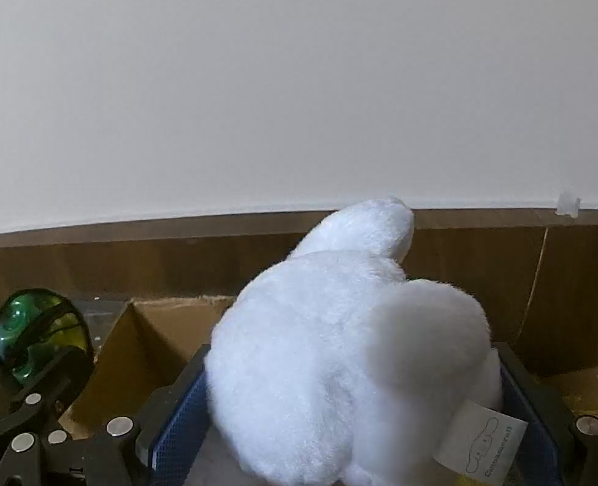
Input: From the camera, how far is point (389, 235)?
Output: 0.141 m.
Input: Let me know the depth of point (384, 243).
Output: 0.140 m.
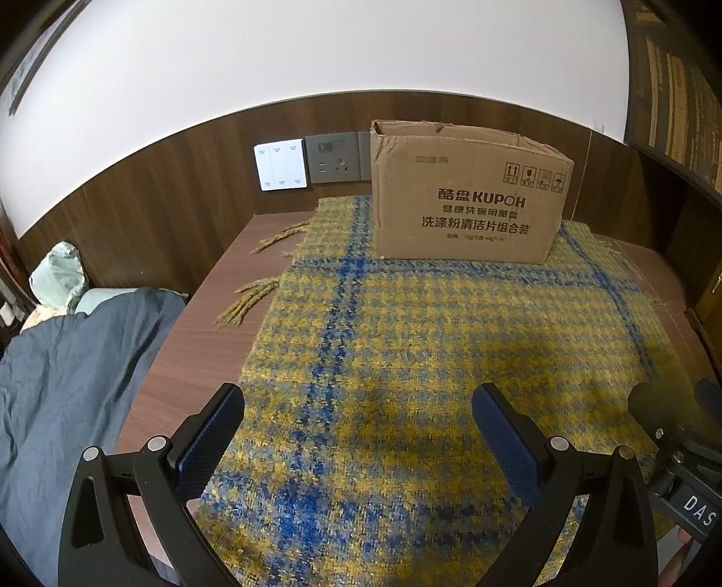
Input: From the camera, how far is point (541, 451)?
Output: 0.058 m.
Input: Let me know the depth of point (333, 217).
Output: 0.430 m.
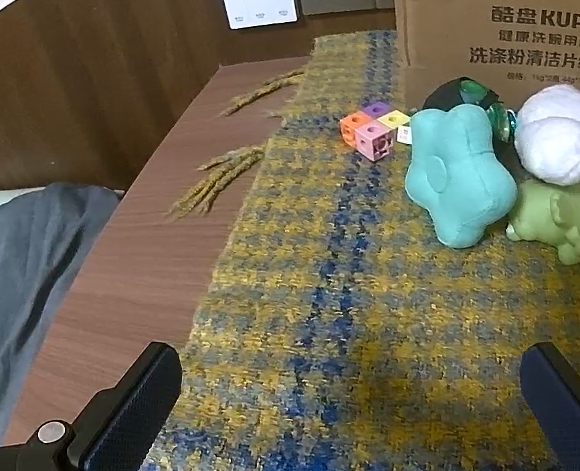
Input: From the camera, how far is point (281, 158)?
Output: 0.311 m.
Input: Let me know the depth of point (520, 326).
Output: 0.178 m.
